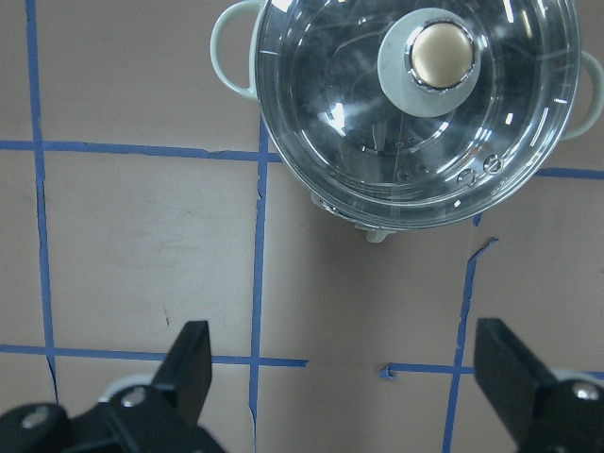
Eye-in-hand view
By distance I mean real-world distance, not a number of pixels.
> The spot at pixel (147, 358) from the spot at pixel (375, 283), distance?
Around 264 mm
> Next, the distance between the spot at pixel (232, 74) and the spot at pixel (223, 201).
Around 127 mm
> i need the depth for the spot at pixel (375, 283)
Around 475 mm
